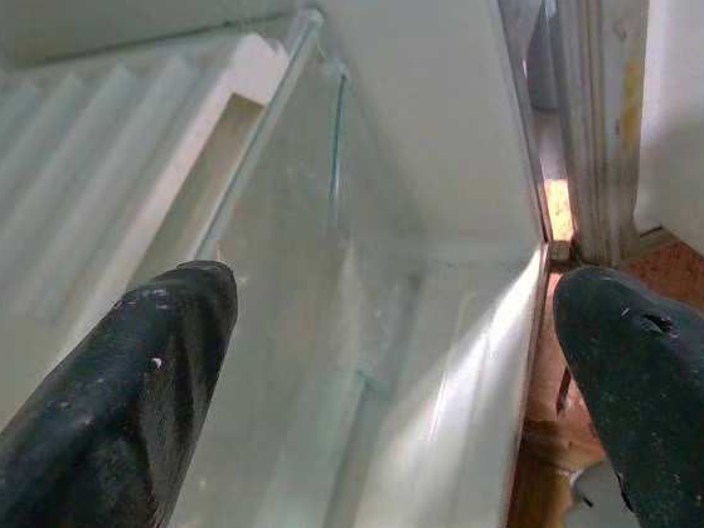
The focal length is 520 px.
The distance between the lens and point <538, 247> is 347 mm.
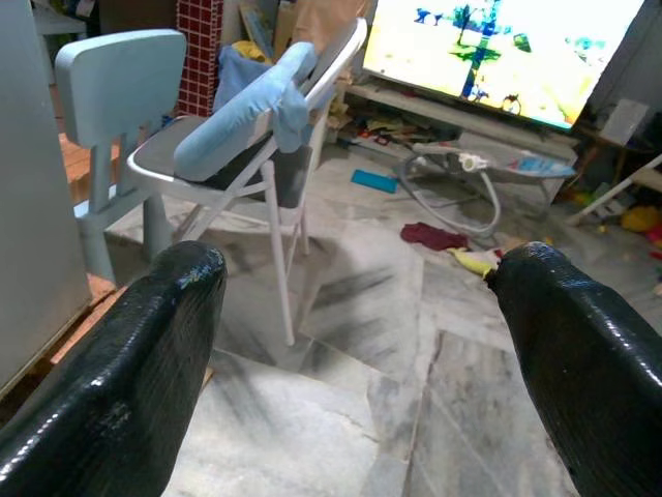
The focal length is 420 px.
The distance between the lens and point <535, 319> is 84 mm.
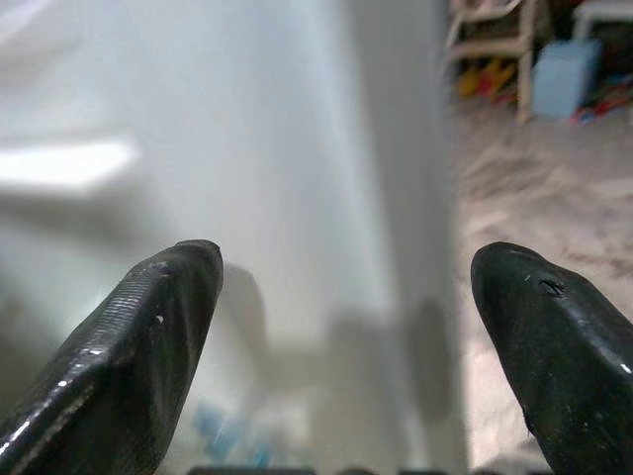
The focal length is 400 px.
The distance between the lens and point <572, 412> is 65 mm.
